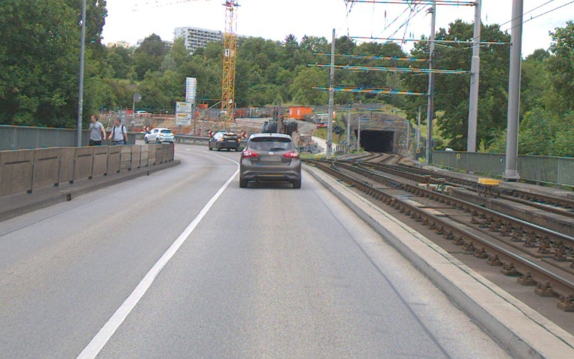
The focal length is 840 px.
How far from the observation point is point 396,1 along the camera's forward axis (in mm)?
43040

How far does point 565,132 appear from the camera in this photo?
4623cm

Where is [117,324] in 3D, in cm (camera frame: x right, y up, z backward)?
(-133, -108, -667)

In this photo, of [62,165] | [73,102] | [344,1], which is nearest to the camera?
[62,165]

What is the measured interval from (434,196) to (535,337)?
16528 millimetres

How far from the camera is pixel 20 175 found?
50.7ft

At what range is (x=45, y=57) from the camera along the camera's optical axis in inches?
1254

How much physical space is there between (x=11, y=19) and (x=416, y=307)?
24.6m

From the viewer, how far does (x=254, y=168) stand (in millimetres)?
23025

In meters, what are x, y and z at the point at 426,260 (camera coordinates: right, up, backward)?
(1.61, -0.89, -9.79)

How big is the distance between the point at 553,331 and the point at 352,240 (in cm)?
619

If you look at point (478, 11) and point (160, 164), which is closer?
point (160, 164)

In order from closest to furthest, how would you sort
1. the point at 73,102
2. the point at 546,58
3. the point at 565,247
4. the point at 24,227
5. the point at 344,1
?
the point at 565,247
the point at 24,227
the point at 73,102
the point at 344,1
the point at 546,58

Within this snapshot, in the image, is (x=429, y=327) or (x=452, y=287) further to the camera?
(x=452, y=287)

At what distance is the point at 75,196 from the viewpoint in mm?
18411

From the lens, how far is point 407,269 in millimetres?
9701

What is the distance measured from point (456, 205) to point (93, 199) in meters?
8.17

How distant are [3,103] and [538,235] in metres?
25.0

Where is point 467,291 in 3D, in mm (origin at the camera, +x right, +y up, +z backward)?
(1661, -979, -7822)

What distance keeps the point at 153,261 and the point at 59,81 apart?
76.3ft

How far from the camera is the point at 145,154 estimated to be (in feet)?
103

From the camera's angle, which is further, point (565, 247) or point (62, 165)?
point (62, 165)

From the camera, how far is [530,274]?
922 centimetres
